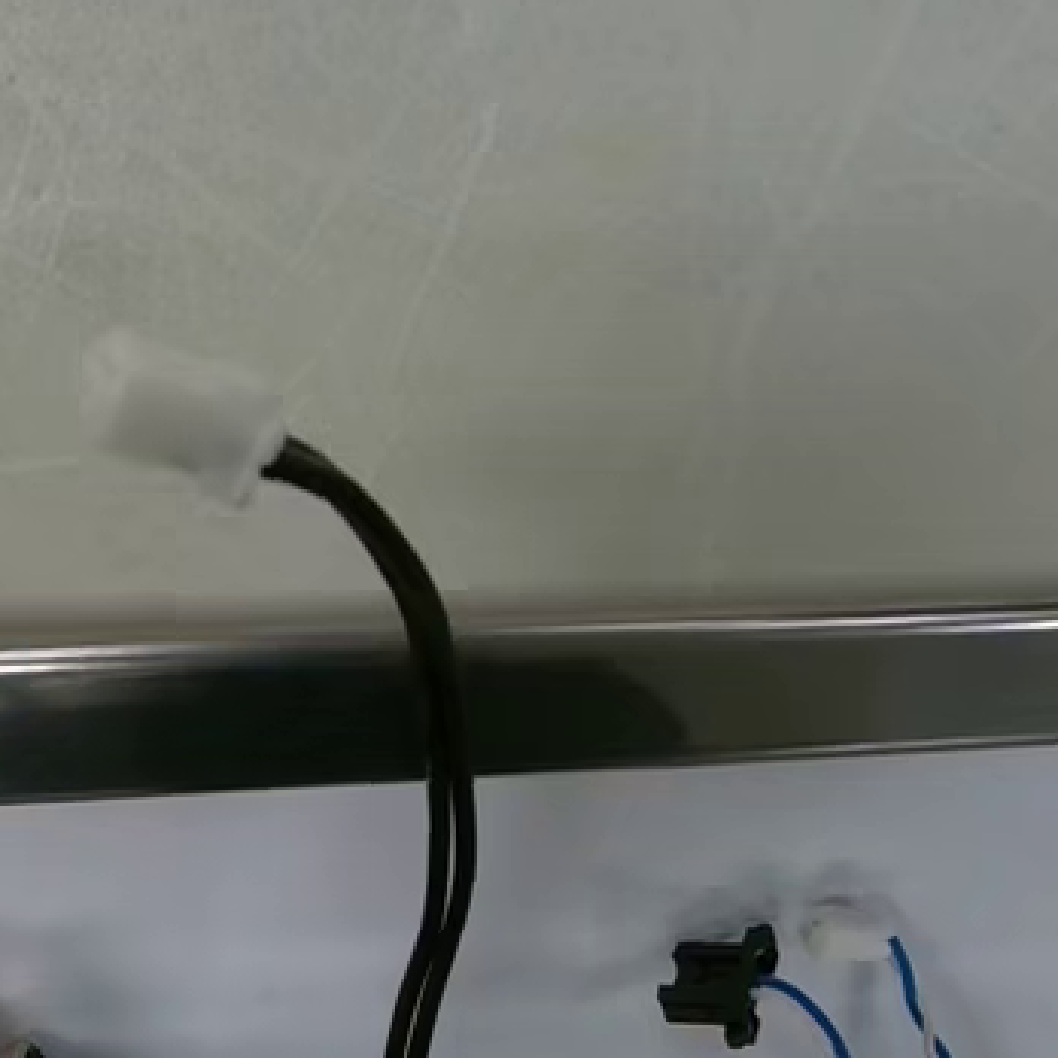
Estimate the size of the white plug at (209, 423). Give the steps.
Physical size ≈ 1.9 cm
Edge pixels: (84, 365), (277, 455)
Apparent size = √((277 - 84)² + (455 - 365)²) = 213 px
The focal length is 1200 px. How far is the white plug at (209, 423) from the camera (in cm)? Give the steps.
Depth = focal length × physical size / apparent size = 1200 × 1.9 / 213 = 10.7 cm
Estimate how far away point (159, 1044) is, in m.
0.126
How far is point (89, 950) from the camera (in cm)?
12.1
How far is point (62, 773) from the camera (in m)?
0.085
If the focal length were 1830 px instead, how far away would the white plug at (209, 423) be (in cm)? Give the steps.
Depth = focal length × physical size / apparent size = 1830 × 1.9 / 213 = 16.3 cm
